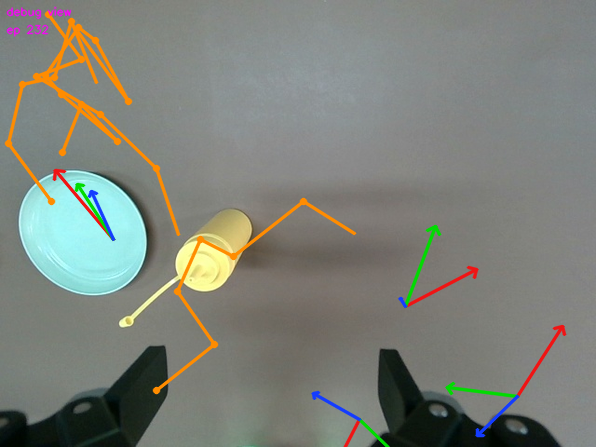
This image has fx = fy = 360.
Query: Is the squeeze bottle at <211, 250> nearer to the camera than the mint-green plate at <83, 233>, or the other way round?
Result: the squeeze bottle
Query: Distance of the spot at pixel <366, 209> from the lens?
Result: 54.1 cm
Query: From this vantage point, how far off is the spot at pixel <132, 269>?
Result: 56.3 cm
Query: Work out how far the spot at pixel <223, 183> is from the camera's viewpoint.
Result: 54.2 cm
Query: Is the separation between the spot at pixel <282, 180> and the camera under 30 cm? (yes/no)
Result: no
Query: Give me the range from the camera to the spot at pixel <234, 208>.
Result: 55.0 cm
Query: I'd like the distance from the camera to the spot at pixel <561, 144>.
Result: 50.6 cm
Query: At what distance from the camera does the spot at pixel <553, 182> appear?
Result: 51.9 cm
